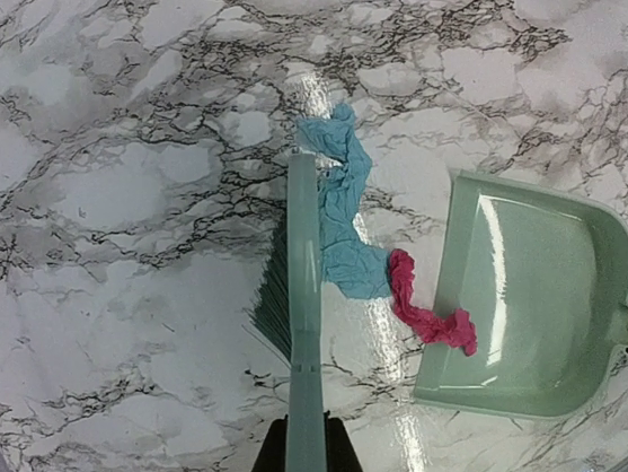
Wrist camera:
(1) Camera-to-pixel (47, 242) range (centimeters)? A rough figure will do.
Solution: 21 centimetres
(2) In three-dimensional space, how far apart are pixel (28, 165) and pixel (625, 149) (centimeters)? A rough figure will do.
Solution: 45 centimetres
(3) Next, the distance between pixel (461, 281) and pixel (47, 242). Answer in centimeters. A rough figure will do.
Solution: 27 centimetres
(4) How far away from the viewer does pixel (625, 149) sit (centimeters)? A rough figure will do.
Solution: 23 centimetres
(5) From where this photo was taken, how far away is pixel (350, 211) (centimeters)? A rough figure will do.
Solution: 22 centimetres
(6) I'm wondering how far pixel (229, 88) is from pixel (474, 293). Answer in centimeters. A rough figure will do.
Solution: 20 centimetres
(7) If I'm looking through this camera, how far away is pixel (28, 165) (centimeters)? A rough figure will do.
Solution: 21 centimetres
